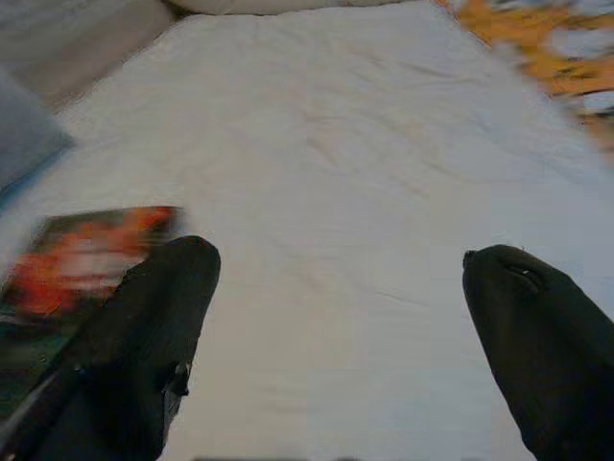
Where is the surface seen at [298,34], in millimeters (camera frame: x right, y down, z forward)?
(-30, -447, 884)

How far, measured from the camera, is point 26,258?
352 mm

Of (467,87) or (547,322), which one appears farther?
(467,87)

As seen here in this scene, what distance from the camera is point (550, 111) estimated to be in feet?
1.80

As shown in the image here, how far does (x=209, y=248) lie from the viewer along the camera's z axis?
101 mm

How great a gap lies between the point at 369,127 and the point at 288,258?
0.27 metres

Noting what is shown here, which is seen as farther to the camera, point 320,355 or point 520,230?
point 520,230

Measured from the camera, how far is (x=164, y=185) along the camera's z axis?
0.46 metres

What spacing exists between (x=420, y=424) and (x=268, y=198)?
26.9cm

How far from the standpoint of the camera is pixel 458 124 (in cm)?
54.1

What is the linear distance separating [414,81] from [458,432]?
56.7cm

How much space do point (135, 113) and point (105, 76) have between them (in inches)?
9.36

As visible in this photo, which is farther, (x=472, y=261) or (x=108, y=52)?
(x=108, y=52)

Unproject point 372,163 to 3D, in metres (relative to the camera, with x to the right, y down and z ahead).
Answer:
(0.073, -0.083, 0.477)

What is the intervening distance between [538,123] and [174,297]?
1.913ft

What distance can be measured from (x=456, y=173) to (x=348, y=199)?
13.4 cm

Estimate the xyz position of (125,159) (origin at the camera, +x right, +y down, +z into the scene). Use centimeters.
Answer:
(-24.4, -9.4, 51.0)

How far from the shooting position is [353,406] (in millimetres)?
264

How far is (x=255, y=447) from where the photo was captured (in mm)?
250

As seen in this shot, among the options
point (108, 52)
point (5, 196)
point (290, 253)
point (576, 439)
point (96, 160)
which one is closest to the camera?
point (576, 439)

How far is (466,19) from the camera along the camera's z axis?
2.874ft

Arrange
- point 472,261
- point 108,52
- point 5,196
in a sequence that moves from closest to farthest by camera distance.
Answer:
point 472,261 < point 5,196 < point 108,52

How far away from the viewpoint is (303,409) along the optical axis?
0.865ft
